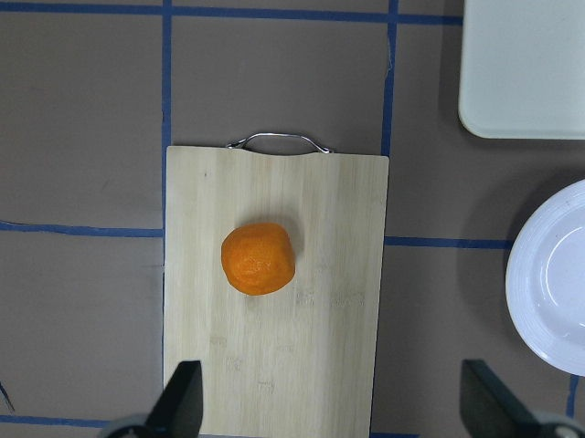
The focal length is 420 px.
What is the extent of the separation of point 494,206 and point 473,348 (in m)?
0.167

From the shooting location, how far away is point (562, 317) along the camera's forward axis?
0.478m

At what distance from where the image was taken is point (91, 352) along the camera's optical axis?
0.499 meters

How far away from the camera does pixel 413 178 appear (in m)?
0.472

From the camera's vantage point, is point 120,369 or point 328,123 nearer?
point 328,123

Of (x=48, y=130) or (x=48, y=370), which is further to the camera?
(x=48, y=370)

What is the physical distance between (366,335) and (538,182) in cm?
25.8

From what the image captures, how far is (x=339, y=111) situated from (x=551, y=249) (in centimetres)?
28.2

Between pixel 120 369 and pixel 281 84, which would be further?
pixel 120 369

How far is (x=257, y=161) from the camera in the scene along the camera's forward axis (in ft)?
1.524

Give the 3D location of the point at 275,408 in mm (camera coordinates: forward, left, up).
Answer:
(491, 24, -222)

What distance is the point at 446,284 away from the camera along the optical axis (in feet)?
1.590

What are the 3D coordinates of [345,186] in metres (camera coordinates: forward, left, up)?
(0.466, -0.054, 0.035)

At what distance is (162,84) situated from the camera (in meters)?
0.465

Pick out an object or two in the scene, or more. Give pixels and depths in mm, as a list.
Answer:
- orange (259,258): 412 mm

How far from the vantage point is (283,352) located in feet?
1.590

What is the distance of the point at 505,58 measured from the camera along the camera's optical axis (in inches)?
18.00

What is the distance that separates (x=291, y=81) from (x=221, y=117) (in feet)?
0.281
